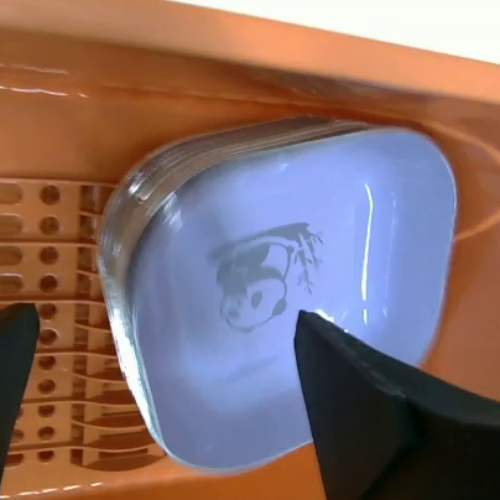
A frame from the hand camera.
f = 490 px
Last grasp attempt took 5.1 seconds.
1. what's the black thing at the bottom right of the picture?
It looks like one of the gripper's fingers.
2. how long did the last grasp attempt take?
5.1 seconds
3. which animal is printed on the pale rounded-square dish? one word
Panda
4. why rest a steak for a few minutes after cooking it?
Resting helps the meat hold on to its juices when it's cut.
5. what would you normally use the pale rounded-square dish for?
It's normally used for serving or holding food.
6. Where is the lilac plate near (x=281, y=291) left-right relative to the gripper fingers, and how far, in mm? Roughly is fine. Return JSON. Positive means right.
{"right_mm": 51}
